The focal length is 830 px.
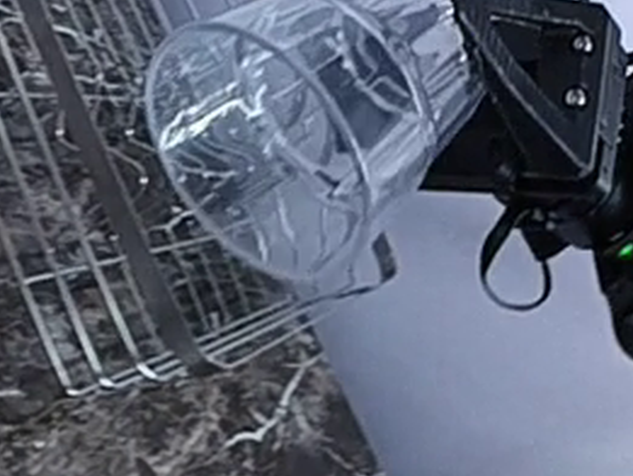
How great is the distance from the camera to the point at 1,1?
1.703 ft

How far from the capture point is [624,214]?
37.0 cm

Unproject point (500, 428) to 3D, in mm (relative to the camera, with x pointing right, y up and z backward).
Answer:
(175, -179, -761)

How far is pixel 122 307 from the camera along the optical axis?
19.84 inches

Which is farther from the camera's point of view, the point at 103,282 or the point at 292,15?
the point at 103,282

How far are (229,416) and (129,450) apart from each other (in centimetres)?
11.2

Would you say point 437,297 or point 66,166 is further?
point 437,297

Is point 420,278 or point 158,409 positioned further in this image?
point 420,278

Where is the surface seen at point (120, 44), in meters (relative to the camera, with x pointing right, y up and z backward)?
(-0.155, 0.153, -0.638)

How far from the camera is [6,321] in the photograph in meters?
0.412

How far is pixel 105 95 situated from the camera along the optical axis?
589 mm

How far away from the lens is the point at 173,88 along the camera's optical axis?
0.745 feet

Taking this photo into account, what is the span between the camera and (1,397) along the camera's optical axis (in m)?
0.384

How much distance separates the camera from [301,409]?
25.44 inches

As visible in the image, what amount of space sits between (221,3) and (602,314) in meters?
0.465

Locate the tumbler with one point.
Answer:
[292, 149]

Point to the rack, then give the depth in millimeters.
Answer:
(47, 171), 495 millimeters

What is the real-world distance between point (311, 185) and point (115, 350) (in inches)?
11.31

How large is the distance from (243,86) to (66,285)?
0.914ft
